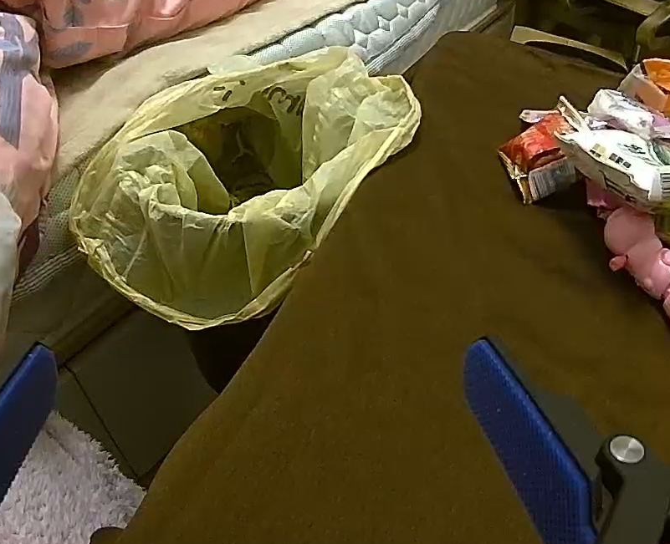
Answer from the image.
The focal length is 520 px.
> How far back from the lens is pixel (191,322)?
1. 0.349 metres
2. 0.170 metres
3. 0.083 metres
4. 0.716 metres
1
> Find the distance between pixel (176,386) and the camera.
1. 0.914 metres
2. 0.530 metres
2
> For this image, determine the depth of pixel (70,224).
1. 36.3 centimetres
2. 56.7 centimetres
1
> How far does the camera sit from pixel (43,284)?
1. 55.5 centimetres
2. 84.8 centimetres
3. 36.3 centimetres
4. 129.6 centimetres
3
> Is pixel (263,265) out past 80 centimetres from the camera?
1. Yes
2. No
2
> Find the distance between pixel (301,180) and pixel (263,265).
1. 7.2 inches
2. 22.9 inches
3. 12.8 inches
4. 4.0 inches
1
